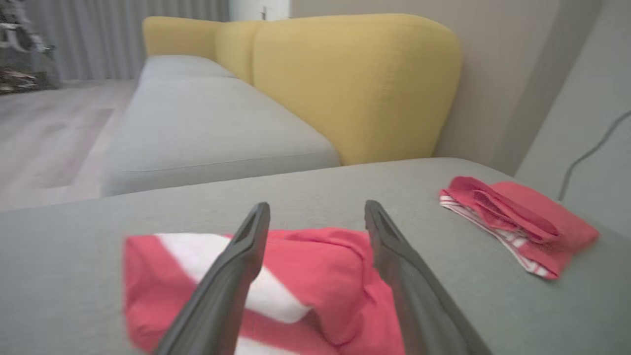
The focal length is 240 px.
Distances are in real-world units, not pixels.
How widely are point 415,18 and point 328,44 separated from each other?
10.36 inches

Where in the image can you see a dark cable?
(593, 151)

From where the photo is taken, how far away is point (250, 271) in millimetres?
79

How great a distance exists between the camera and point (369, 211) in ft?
0.33

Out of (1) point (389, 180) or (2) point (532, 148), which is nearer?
(1) point (389, 180)

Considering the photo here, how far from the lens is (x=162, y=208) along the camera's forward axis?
310mm

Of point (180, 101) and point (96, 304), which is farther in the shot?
point (180, 101)

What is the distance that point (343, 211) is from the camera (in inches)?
13.04

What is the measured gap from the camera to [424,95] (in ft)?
2.08

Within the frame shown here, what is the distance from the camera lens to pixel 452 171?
0.53 m

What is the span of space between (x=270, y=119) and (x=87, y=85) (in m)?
2.90

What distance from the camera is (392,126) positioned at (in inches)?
25.33

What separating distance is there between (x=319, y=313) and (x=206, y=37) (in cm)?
280.7

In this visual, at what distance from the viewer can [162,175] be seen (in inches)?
18.76

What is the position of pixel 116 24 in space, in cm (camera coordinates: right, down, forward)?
(-221.0, -181.9, 253.4)

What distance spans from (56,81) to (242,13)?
6.298ft

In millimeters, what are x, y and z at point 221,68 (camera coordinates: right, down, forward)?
(-707, -897, 1780)

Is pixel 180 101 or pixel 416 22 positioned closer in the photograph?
pixel 416 22
